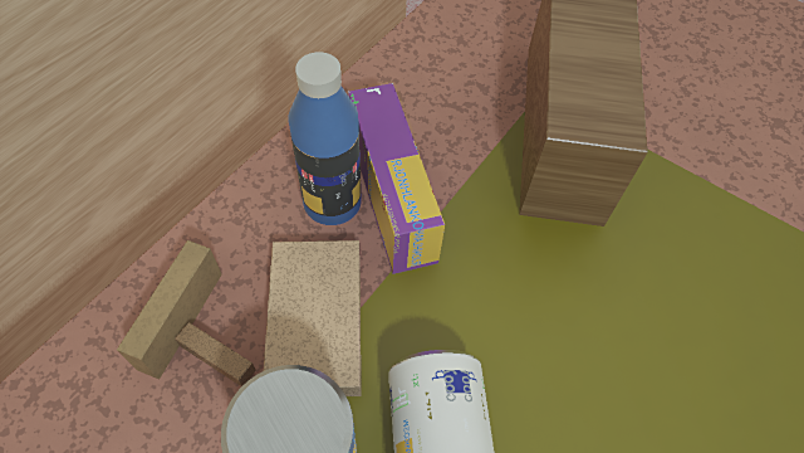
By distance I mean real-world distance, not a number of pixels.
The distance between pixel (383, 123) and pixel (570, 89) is 6.0 inches.
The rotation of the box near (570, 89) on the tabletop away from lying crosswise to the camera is 82 deg.
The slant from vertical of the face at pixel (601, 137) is 89 deg.
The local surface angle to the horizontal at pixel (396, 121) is 0 deg.
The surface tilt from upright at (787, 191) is 90 deg.
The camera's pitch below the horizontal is 59 deg.
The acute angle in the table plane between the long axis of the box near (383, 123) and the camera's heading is 19 deg.
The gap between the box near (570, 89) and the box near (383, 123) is 3.3 inches.
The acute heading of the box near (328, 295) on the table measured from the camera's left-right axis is 88 deg.
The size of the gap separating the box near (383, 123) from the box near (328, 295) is 0.8 inches.
